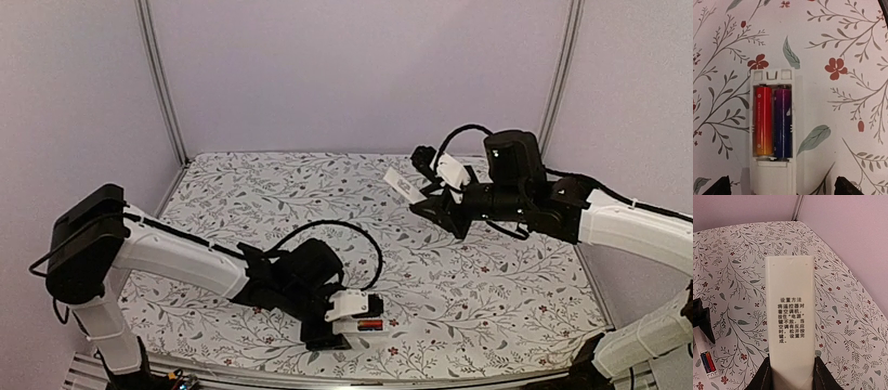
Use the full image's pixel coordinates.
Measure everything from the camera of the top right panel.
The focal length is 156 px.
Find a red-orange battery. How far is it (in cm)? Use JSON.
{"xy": [763, 120], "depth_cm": 9.4}
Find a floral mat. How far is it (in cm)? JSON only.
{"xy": [856, 105], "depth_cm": 11.0}
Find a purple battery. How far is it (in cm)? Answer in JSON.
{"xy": [782, 122], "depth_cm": 9.3}
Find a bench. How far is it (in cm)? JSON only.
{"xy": [856, 150], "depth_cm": 10.5}
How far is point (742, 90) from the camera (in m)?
0.12
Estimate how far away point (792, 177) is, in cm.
8.7
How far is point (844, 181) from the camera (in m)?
0.08
